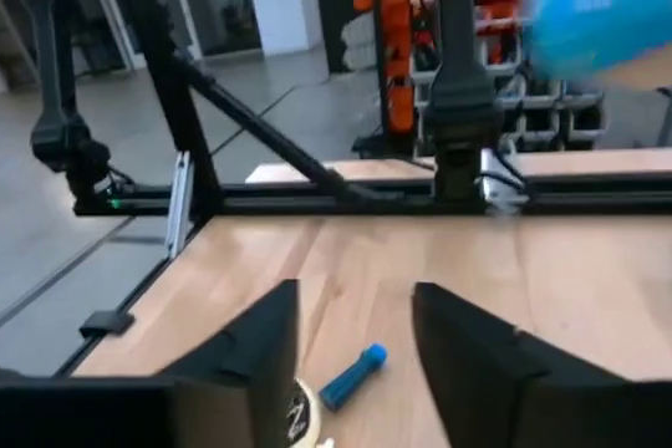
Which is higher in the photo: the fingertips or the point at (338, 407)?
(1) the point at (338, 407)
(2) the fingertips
(2) the fingertips
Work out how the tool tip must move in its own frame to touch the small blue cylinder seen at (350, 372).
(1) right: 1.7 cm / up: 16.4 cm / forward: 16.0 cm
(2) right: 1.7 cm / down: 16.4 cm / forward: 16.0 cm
(2) right: 1.7 cm / down: 16.4 cm / forward: 16.0 cm
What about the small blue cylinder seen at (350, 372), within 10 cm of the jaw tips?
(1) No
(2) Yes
(1) No
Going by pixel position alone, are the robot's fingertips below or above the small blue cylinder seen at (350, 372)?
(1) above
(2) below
(1) above
